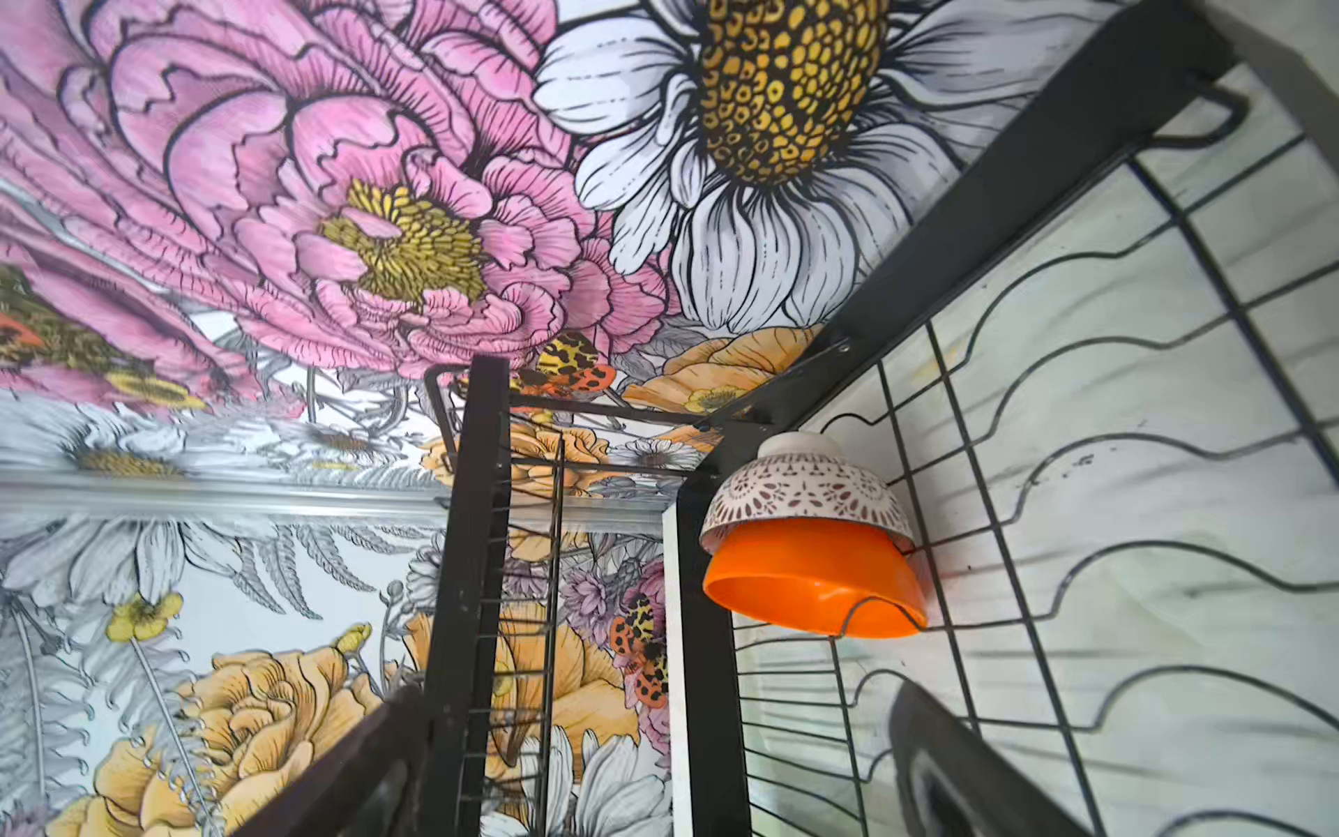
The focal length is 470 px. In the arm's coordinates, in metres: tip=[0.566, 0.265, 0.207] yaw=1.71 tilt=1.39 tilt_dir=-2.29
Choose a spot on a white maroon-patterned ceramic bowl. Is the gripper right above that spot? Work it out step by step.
White maroon-patterned ceramic bowl: pixel (797, 480)
Going straight down, the gripper lands at: (1204, 686)
Error right in the image ≈ -0.089 m
Error up in the image ≈ 0.079 m
Image right, in the arm's axes = (cos(yaw), sin(yaw)) = (cos(1.71), sin(1.71)) = (-0.139, 0.990)
Image up, in the arm's axes = (-sin(yaw), cos(yaw)) = (-0.990, -0.139)
Move = error right × image right + error up × image up = -0.089 × (-0.139, 0.990) + 0.079 × (-0.990, -0.139) = (-0.066, -0.099) m
Goal = tip + move = (0.566, 0.265) + (-0.066, -0.099) = (0.500, 0.166) m
Distance to move = √((-0.066)² + (-0.099)²) = 0.119 m
Lined up (within 0.02 m)? 0.119 ≥ 0.02, so no
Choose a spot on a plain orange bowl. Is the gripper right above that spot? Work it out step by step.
Plain orange bowl: pixel (792, 573)
Going straight down, the gripper lands at: (1204, 686)
Error right in the image ≈ -0.088 m
Error up in the image ≈ 0.038 m
Image right, in the arm's axes = (cos(yaw), sin(yaw)) = (cos(1.71), sin(1.71)) = (-0.139, 0.990)
Image up, in the arm's axes = (-sin(yaw), cos(yaw)) = (-0.990, -0.139)
Move = error right × image right + error up × image up = -0.088 × (-0.139, 0.990) + 0.038 × (-0.990, -0.139) = (-0.025, -0.092) m
Goal = tip + move = (0.566, 0.265) + (-0.025, -0.092) = (0.541, 0.173) m
Distance to move = √((-0.025)² + (-0.092)²) = 0.095 m
Lined up (within 0.02 m)? 0.095 ≥ 0.02, so no
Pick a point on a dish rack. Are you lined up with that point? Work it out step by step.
Dish rack: pixel (783, 754)
Going straight down, the gripper lands at: (1204, 686)
Error right in the image ≈ -0.254 m
Error up in the image ≈ -0.061 m
Image right, in the arm's axes = (cos(yaw), sin(yaw)) = (cos(1.71), sin(1.71)) = (-0.139, 0.990)
Image up, in the arm's axes = (-sin(yaw), cos(yaw)) = (-0.990, -0.139)
Move = error right × image right + error up × image up = -0.254 × (-0.139, 0.990) + (-0.061) × (-0.990, -0.139) = (0.096, -0.243) m
Goal = tip + move = (0.566, 0.265) + (0.096, -0.243) = (0.662, 0.022) m
Distance to move = √(0.096² + (-0.243)²) = 0.261 m
Lined up (within 0.02 m)? 0.261 ≥ 0.02, so no
